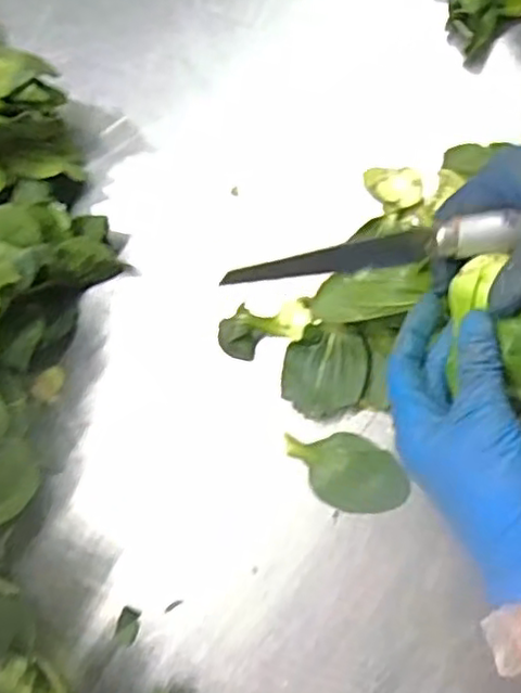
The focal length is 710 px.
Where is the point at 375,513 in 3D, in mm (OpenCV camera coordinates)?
(71, 97, 451)

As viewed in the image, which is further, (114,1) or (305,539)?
(114,1)

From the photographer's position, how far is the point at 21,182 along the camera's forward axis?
47.3 cm

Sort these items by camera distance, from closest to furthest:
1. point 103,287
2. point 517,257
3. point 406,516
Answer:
point 517,257 < point 406,516 < point 103,287

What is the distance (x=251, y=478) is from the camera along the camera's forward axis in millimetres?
471

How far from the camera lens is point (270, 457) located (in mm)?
471

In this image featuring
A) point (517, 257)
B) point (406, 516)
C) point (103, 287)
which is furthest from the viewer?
point (103, 287)

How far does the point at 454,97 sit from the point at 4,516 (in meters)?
0.396

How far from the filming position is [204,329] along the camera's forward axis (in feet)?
1.600

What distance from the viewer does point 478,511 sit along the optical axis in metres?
0.315

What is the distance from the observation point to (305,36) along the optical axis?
493mm

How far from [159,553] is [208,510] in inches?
1.50

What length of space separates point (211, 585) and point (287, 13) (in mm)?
393

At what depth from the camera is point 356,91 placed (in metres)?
0.483

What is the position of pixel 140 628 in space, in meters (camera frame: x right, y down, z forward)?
(-0.068, 0.160, 0.465)

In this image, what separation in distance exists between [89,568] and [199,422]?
10.5cm

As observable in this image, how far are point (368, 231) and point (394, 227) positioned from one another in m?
0.019

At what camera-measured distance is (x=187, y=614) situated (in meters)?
0.462

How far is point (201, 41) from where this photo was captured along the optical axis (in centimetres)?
50.1

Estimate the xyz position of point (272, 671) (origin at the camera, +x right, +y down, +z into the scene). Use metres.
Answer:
(0.010, 0.181, 0.449)

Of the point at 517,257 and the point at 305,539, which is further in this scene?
the point at 305,539

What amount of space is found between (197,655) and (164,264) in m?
0.237

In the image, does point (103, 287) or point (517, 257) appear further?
point (103, 287)
